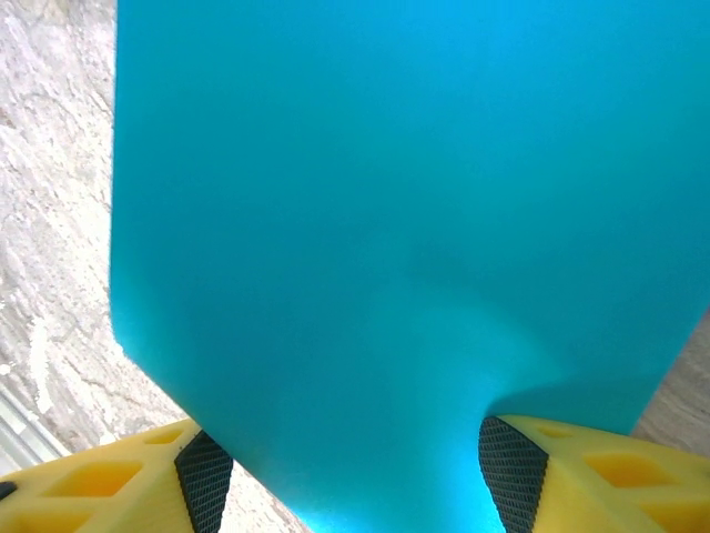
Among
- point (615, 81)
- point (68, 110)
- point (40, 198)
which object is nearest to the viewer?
point (615, 81)

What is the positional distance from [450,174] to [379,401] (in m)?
0.053

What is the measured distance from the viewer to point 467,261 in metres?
0.079

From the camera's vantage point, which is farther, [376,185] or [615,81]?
[376,185]

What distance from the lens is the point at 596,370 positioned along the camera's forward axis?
76 mm

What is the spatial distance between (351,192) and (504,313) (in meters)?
0.037

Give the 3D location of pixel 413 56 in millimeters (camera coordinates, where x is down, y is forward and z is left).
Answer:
(-35, 72, -9)

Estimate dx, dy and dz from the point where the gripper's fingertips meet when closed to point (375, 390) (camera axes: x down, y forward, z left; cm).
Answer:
(-0.8, 0.5, -0.3)

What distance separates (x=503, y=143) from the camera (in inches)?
2.76

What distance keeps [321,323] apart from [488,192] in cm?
4.6

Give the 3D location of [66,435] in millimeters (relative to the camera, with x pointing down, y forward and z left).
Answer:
(85, 216, 147)

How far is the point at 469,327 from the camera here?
8.4 cm

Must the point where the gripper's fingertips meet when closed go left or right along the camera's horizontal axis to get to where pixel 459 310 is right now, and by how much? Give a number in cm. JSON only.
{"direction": "right", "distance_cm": 1.9}

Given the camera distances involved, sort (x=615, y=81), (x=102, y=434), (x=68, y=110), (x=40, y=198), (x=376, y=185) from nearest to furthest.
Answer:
(x=615, y=81) → (x=376, y=185) → (x=68, y=110) → (x=40, y=198) → (x=102, y=434)

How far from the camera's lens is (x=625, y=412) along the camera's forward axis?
0.076 meters

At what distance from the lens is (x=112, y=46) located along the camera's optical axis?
105mm

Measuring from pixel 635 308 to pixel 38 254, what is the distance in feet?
0.621

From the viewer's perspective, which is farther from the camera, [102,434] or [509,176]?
[102,434]

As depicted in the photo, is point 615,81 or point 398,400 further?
point 398,400

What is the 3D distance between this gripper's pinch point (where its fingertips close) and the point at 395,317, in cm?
2.6

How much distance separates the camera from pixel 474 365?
0.283 feet

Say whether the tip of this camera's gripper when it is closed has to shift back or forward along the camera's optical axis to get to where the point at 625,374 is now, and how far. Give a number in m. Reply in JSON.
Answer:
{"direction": "back", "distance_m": 0.019}

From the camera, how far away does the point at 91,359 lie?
0.562 feet

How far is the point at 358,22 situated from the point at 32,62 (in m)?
0.105

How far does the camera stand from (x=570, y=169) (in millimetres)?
67

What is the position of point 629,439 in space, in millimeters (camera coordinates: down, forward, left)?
(29, 73, -46)
